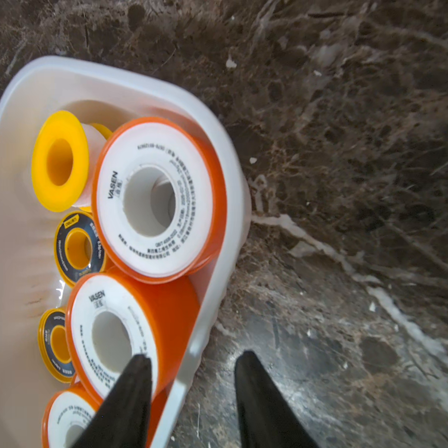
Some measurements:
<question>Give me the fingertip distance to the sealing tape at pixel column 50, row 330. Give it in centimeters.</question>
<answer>16.8</answer>
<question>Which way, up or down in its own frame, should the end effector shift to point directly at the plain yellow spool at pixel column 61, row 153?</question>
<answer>up</answer>
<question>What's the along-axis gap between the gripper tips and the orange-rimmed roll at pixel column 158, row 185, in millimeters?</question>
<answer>60</answer>
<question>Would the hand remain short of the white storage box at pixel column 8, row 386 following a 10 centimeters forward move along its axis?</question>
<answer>no</answer>
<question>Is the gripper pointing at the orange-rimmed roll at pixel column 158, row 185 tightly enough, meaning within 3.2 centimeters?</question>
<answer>no</answer>
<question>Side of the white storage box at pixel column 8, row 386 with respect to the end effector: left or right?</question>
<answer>left</answer>
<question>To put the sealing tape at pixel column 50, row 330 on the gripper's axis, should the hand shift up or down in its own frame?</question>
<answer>down</answer>
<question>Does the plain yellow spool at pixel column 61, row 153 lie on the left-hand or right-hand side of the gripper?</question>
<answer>left</answer>
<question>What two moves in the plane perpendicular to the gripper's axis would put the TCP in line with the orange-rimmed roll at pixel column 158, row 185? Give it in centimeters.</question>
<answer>left: 1.9, up: 4.6</answer>
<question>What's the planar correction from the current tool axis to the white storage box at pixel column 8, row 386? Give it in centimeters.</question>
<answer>left: 14.8, down: 11.1</answer>
